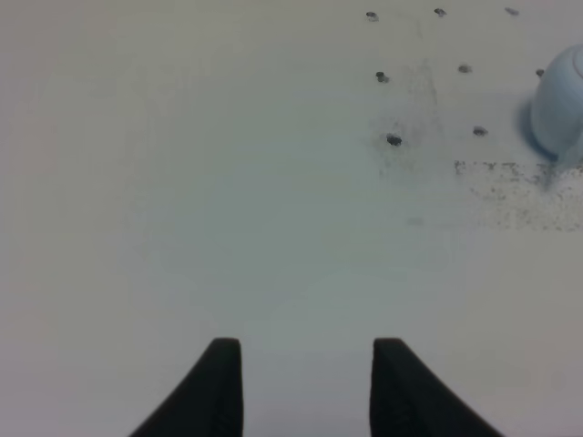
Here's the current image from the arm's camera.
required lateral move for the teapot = right
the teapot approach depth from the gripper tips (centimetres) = 28.9
